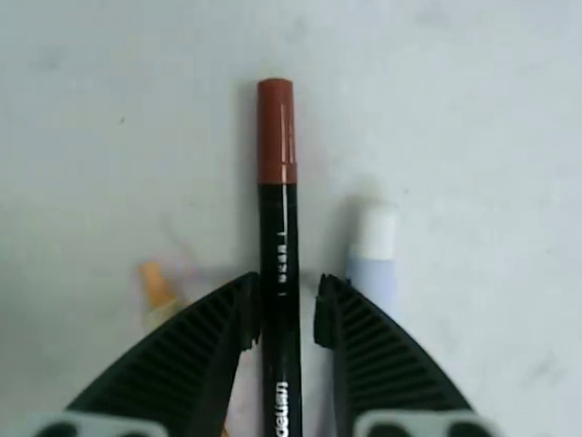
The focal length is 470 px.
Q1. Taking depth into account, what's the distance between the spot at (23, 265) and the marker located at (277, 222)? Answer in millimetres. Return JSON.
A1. {"value_mm": 77}

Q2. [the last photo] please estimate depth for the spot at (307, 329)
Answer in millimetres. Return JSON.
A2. {"value_mm": 154}

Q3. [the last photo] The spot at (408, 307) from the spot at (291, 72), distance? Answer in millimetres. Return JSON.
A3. {"value_mm": 83}

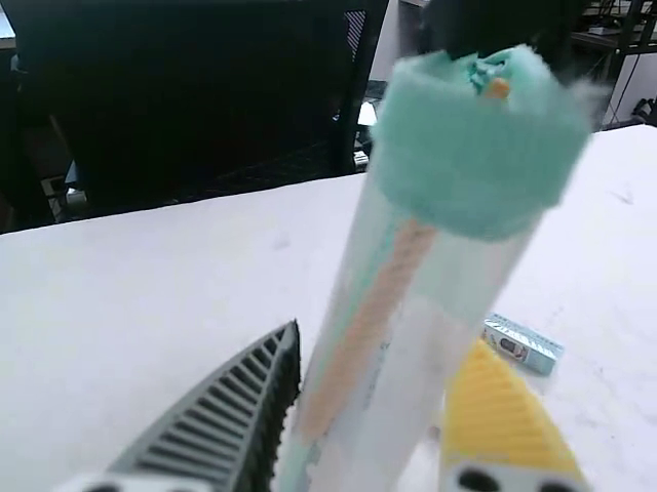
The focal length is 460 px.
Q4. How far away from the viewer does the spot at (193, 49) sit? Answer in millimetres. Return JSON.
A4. {"value_mm": 554}

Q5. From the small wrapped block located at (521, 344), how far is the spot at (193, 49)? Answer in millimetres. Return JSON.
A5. {"value_mm": 485}

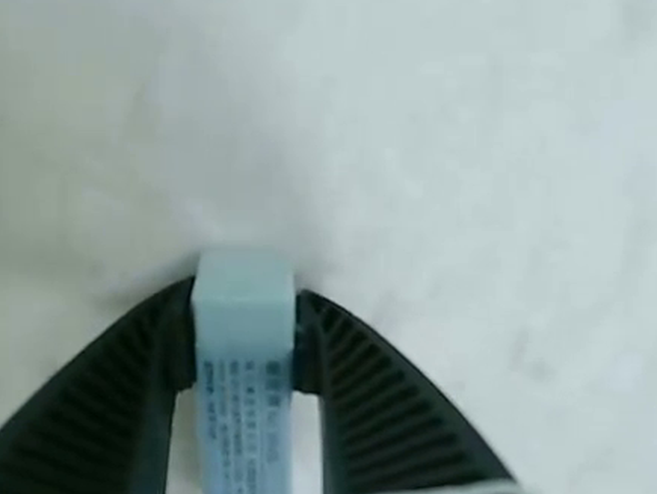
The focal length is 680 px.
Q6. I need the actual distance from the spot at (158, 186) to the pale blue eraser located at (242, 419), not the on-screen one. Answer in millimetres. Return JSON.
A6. {"value_mm": 45}

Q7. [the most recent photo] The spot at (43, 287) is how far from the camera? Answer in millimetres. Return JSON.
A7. {"value_mm": 132}

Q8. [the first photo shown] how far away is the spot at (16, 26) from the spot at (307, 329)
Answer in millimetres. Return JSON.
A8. {"value_mm": 125}

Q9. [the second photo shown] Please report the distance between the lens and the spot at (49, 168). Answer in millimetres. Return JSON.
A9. {"value_mm": 1418}

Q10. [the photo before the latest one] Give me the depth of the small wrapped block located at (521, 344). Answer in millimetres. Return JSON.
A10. {"value_mm": 298}

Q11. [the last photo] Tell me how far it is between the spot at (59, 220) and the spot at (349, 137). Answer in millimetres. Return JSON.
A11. {"value_mm": 57}

